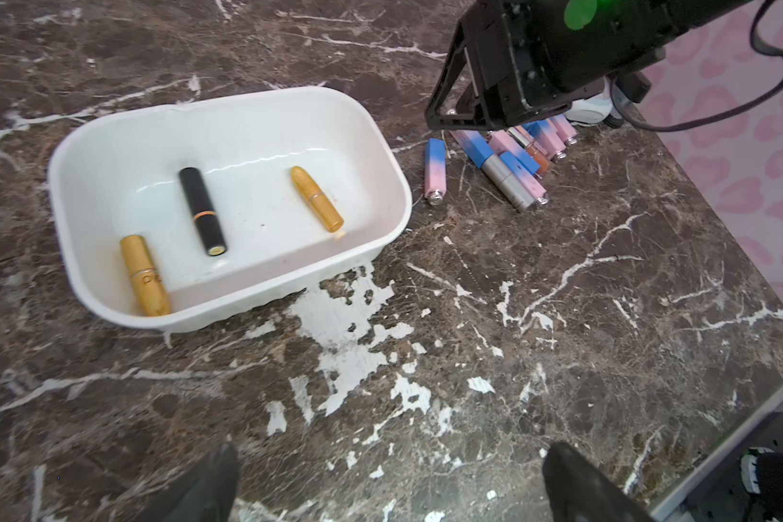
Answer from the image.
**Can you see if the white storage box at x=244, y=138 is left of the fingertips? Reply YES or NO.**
YES.

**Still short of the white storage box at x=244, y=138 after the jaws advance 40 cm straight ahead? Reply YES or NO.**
NO.

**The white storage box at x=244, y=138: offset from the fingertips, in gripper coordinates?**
Left: 14.0 cm / up: 5.8 cm / forward: 26.4 cm.

